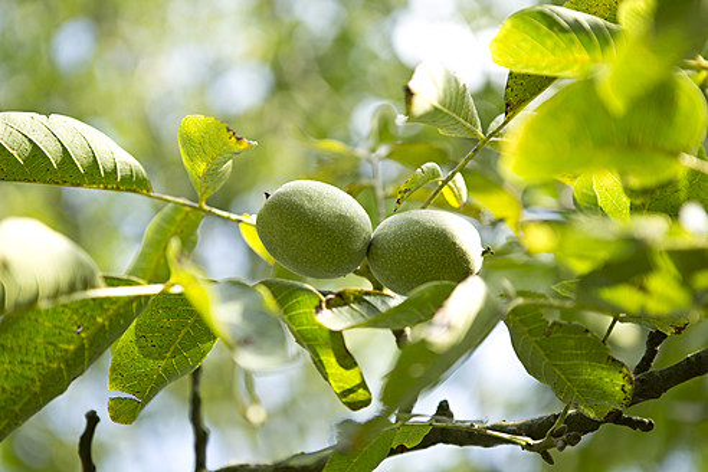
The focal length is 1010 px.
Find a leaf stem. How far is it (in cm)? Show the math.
Location: (199, 207)
Edge pixels: (141, 193), (252, 222)
Size in pixels = sqrt((252 - 141)**2 + (222 - 193)**2) = 115 px
Physical size ~ 5.3 cm
Distance from the camera = focal length * physical size / size in pixels = 1010 * 5.3 / 115 = 46.5 cm
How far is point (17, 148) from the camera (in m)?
0.412
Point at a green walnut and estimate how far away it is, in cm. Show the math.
Location: (314, 229)
Edge pixels: (261, 209), (366, 248)
Size in pixels = sqrt((366 - 261)**2 + (248 - 209)**2) = 112 px
Physical size ~ 4.8 cm
Distance from the camera = focal length * physical size / size in pixels = 1010 * 4.8 / 112 = 43.3 cm
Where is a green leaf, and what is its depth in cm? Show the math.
Location: (383, 308)
Edge pixels: (317, 317), (449, 295)
Size in pixels = sqrt((449 - 317)**2 + (317 - 295)**2) = 134 px
Physical size ~ 5.1 cm
Distance from the camera = focal length * physical size / size in pixels = 1010 * 5.1 / 134 = 38.4 cm
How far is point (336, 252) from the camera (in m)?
0.438
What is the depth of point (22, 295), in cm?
33.0
